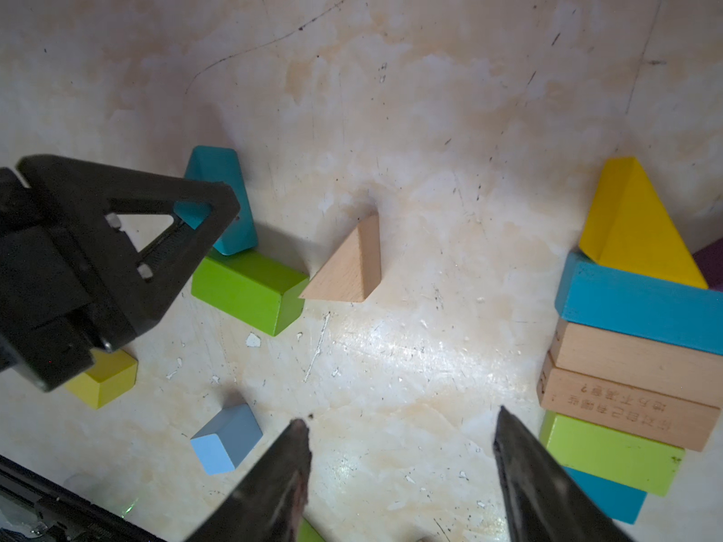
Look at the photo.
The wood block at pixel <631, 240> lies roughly 11cm from the fingertips.
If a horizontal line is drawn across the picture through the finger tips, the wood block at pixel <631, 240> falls above it.
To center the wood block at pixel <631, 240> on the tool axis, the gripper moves 9cm to the right and 4cm up.
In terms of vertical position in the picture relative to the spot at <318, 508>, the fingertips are further up.
